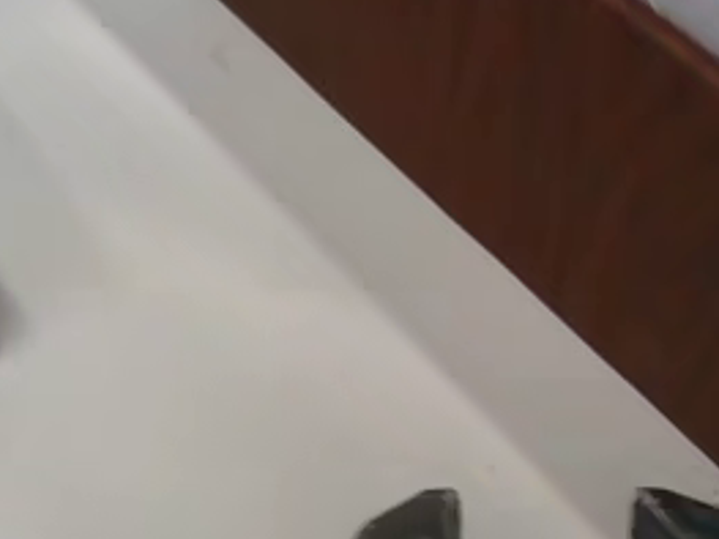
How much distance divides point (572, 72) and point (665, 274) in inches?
1.06

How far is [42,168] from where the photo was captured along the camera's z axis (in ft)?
0.568

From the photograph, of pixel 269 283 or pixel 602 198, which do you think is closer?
pixel 602 198

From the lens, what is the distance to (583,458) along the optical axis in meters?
0.141

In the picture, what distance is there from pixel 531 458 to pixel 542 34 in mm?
54

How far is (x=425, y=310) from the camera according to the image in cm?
15.7

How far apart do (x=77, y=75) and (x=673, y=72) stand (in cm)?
10.6

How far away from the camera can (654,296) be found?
0.136 m

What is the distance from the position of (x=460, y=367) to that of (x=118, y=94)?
75 mm

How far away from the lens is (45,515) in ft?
0.441

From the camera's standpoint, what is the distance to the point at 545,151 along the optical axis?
142 millimetres

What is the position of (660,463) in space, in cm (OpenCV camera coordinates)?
(4.0, 2.6, 14.1)

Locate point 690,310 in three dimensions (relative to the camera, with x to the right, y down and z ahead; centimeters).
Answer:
(4.1, 0.5, 13.2)

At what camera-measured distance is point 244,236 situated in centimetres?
16.6

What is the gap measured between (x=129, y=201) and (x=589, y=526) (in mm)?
84

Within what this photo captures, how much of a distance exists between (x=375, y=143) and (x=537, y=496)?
2.61 inches

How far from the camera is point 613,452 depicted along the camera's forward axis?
0.465 feet

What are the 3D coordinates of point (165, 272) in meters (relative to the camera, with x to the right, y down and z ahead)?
(-0.028, 0.001, 0.161)

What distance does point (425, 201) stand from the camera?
0.171m

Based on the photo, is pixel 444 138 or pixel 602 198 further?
pixel 444 138
